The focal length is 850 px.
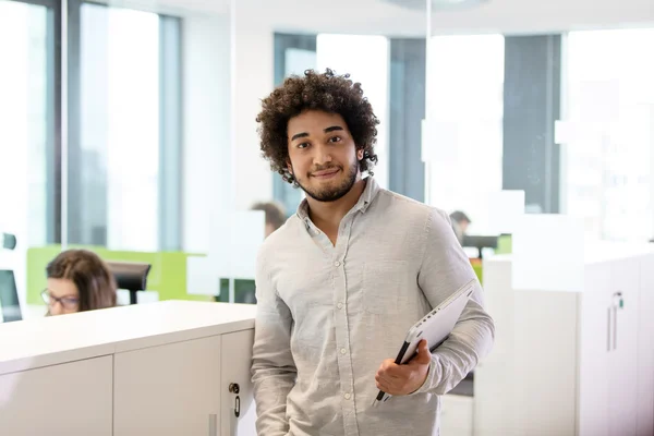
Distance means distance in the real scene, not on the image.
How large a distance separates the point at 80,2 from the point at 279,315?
3703mm

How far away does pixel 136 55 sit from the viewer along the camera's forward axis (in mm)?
4848

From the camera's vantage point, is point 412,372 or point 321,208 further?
point 321,208

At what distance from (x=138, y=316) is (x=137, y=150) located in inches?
124

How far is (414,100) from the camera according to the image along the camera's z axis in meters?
4.01

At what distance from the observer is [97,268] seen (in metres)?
3.23

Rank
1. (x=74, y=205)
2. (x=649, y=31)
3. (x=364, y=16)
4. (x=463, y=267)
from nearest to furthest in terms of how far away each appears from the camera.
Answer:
(x=463, y=267), (x=649, y=31), (x=364, y=16), (x=74, y=205)

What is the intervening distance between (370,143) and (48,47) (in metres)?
3.53

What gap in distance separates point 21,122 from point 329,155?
3.57m

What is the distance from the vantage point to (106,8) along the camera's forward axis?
4.89 m

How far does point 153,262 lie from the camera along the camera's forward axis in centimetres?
475

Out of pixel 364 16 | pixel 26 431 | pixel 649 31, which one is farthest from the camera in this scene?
pixel 364 16

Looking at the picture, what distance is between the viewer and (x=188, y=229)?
4672 mm

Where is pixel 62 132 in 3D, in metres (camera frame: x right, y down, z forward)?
(-1.54, -0.50, 4.97)

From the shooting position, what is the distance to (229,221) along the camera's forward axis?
14.8ft

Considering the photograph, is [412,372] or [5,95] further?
[5,95]

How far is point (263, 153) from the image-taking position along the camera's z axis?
2.09 m

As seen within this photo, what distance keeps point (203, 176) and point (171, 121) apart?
38cm

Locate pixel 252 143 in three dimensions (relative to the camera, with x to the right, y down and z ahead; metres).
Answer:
(-0.39, -0.39, 4.48)

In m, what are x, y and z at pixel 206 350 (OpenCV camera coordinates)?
(-0.24, 0.26, 1.70)

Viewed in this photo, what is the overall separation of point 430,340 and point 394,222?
0.32 meters

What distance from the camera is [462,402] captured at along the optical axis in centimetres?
375

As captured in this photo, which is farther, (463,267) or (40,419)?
(463,267)
